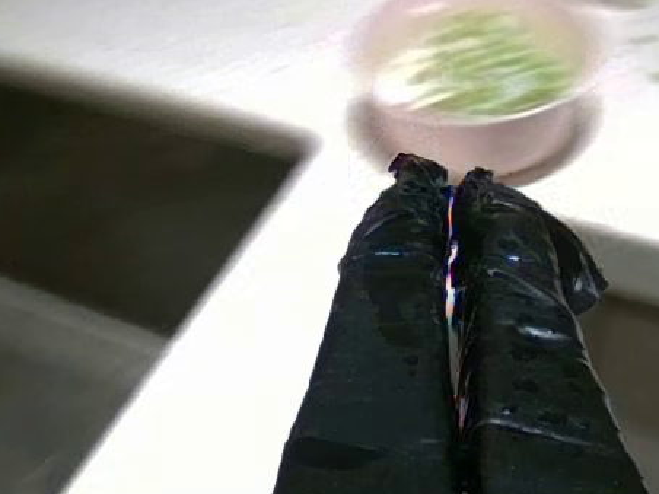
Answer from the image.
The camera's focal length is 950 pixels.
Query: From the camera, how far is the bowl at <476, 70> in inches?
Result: Around 18.3 inches.
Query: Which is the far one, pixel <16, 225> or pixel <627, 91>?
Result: My answer is pixel <16, 225>.
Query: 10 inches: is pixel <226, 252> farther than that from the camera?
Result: yes
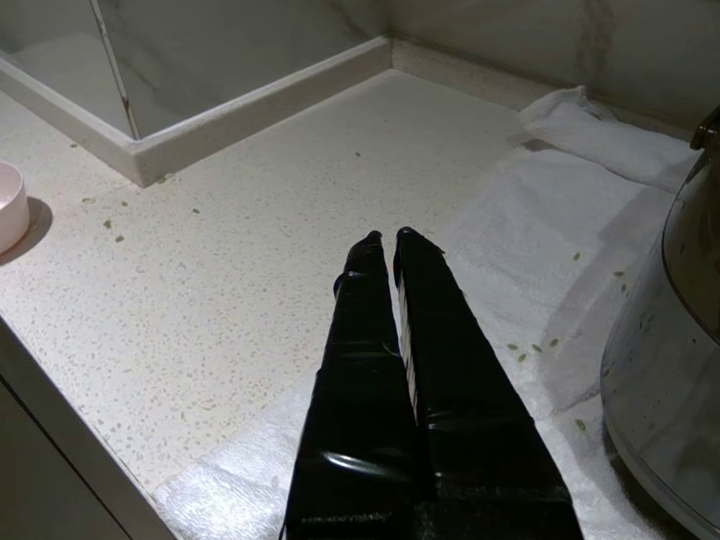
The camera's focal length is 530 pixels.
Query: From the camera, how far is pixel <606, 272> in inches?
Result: Around 18.0 inches.
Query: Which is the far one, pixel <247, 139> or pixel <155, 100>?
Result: My answer is pixel <247, 139>.
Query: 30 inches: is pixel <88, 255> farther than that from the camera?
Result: no
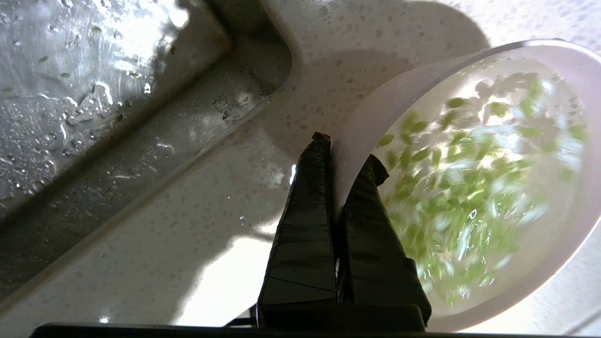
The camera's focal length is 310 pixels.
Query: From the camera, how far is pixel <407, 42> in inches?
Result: Around 6.5 inches.
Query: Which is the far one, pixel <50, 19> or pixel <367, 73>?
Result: My answer is pixel <50, 19>.
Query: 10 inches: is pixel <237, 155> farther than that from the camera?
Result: no
